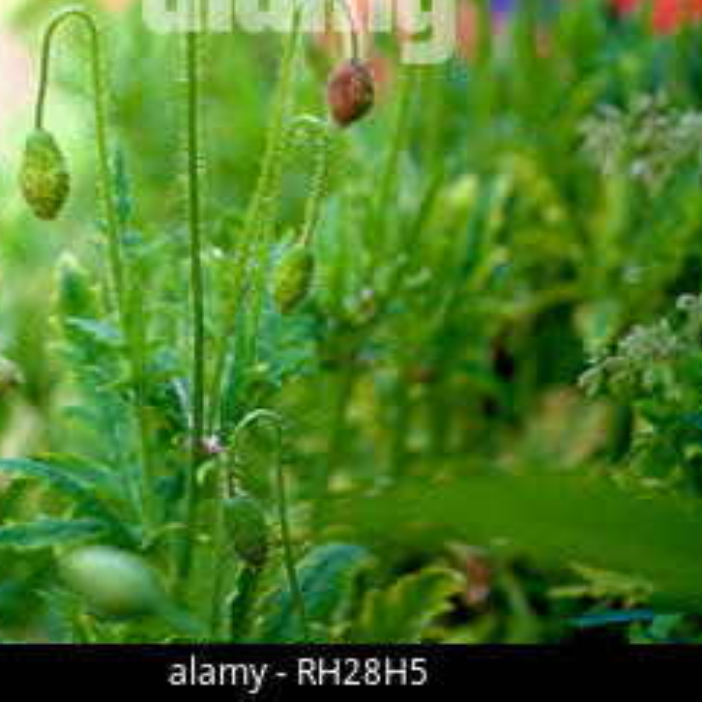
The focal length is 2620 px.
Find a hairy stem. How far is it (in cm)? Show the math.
Position in the image: (111, 221)
Opposite edges: (65, 7), (152, 523)
Span in the image = sqrt((152 - 65)^2 + (523 - 7)^2) = 523 px
Real span: about 15.5 cm
Depth = focal length * real span / span in the image = 2620 * 15.5 / 523 = 77.6 cm
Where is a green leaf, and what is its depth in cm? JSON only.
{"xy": [68, 485], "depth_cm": 79.8}
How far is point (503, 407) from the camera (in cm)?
105.0
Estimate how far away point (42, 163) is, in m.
0.729
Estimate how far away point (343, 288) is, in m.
0.882
